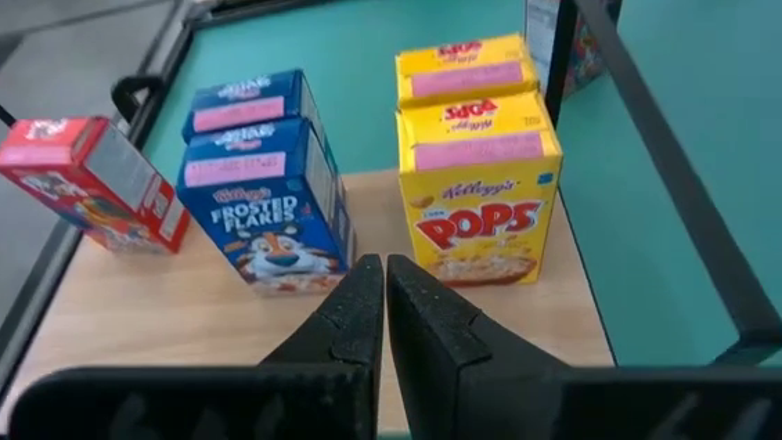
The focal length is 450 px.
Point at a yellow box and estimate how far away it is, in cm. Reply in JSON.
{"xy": [479, 147], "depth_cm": 19.7}
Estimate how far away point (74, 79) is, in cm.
251.2
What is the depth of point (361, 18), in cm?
58.9
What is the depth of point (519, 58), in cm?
22.7
